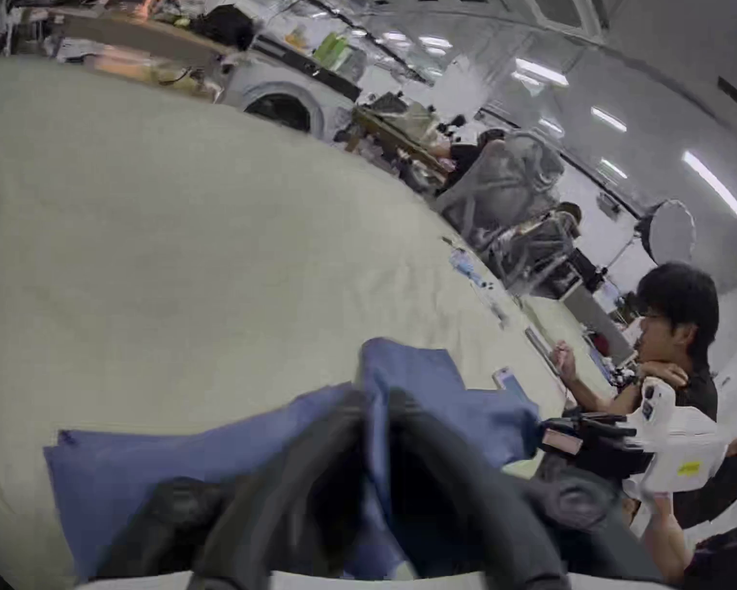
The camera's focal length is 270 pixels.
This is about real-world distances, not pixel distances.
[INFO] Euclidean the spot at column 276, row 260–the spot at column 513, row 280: 187 cm
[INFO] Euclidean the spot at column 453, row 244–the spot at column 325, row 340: 72 cm
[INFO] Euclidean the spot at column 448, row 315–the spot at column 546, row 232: 153 cm
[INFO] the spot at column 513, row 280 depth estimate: 179 cm
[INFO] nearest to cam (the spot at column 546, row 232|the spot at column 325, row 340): The spot at column 325, row 340
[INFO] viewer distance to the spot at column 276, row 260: 32 cm
